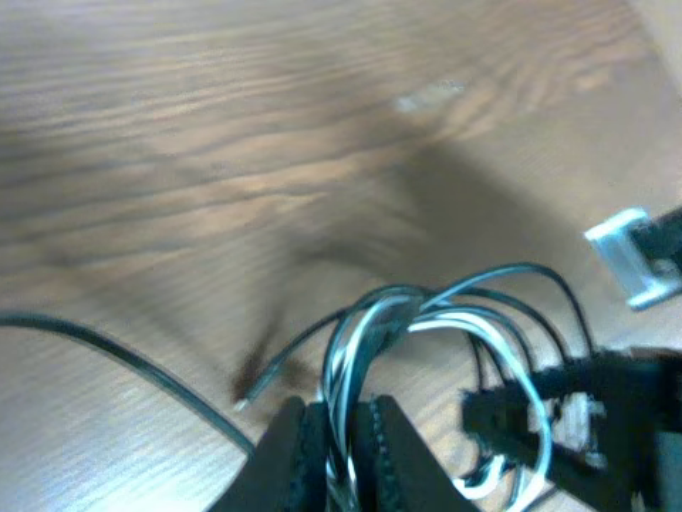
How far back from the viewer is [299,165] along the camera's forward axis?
0.304 m

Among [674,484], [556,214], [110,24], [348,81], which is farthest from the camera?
[556,214]

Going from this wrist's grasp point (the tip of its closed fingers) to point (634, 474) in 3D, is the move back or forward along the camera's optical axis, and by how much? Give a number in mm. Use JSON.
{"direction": "forward", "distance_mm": 79}

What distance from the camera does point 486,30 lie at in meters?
0.460

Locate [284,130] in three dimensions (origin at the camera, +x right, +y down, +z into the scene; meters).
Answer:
(-0.037, -0.083, 0.305)

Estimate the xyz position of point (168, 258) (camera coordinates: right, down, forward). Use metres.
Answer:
(-0.092, 0.001, 0.246)

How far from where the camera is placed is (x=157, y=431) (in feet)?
0.725

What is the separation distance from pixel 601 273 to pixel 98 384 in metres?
0.434

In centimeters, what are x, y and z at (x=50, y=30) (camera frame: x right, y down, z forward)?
(-15.7, -12.2, 24.7)

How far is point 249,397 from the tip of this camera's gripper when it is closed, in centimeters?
16.5

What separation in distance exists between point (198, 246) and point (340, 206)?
10.0 centimetres

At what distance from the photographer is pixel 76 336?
8.45 inches

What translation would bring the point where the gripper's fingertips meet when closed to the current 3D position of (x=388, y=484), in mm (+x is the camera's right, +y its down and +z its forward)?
(8, -3, -34)

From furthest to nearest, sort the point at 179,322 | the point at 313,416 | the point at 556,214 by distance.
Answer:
the point at 556,214, the point at 179,322, the point at 313,416

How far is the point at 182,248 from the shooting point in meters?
0.251

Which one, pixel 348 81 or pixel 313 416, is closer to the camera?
pixel 313 416

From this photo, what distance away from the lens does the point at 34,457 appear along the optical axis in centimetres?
19.5

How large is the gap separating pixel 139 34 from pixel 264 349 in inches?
7.85

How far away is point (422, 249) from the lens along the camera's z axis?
33.7 cm

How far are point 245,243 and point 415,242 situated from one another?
5.06 inches

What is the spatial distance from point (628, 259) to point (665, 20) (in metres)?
0.665

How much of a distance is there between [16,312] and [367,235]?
0.201 meters

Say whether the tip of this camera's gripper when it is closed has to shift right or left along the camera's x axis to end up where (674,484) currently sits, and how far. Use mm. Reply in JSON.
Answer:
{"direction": "right", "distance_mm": 116}

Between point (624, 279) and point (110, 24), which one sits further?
point (110, 24)

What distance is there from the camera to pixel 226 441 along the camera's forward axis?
23.5 centimetres

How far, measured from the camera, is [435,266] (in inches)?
13.35

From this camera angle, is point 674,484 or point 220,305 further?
point 220,305
